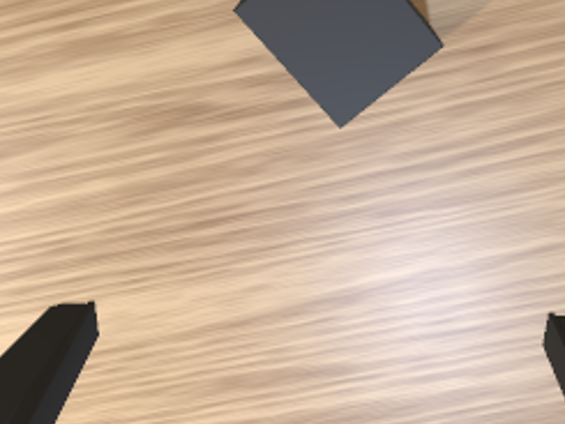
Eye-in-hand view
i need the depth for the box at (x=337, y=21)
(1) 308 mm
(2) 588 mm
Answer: 1
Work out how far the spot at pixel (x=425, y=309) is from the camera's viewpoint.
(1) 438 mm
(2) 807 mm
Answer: 1
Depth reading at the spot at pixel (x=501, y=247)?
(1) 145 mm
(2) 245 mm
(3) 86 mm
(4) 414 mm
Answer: 4
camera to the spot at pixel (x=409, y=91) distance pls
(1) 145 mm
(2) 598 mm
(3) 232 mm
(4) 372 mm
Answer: 4
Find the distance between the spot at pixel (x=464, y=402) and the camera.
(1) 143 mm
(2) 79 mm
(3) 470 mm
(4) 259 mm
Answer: 3
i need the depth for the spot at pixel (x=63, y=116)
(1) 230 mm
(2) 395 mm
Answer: 2
